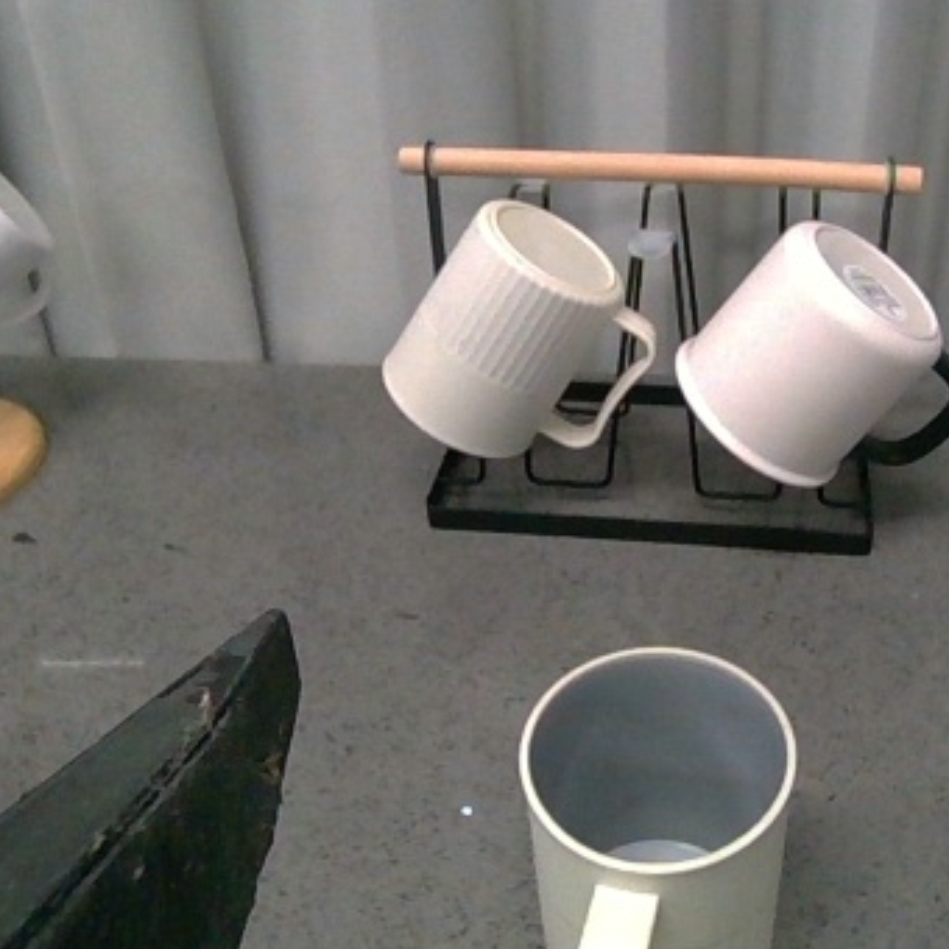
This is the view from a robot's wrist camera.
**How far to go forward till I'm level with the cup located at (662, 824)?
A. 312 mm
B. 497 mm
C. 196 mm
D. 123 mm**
C

